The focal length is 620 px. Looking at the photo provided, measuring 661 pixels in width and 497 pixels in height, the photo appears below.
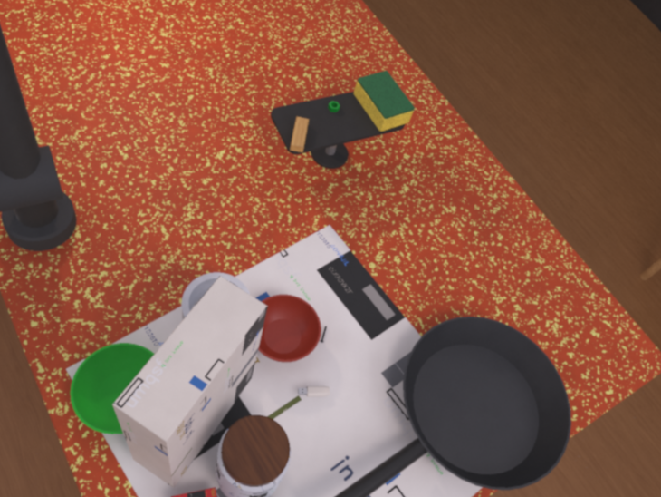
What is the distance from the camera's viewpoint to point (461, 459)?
84.6 centimetres

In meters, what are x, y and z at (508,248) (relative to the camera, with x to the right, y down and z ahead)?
(0.299, -0.001, 1.049)

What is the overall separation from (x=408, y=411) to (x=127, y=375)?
37.5 centimetres

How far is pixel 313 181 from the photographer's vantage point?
1046 millimetres

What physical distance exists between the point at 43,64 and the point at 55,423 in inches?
24.76

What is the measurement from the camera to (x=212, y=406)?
2.274 ft

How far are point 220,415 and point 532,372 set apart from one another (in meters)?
0.455

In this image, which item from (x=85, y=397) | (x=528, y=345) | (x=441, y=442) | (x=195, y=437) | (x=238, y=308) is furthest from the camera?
(x=528, y=345)

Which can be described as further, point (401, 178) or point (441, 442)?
point (401, 178)

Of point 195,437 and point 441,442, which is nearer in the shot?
point 195,437

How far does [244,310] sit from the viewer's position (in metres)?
0.652

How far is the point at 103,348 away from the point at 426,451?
43.6cm

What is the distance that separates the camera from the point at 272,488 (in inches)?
28.00

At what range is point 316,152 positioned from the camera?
106.9 cm

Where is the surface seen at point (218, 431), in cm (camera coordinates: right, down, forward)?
(-14.5, 23.7, 81.0)

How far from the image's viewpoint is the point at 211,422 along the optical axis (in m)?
0.747

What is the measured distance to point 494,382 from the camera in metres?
0.913
